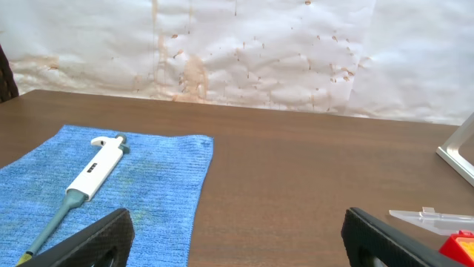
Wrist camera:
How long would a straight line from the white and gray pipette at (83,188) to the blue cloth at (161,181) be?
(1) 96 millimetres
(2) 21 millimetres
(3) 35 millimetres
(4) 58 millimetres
(1)
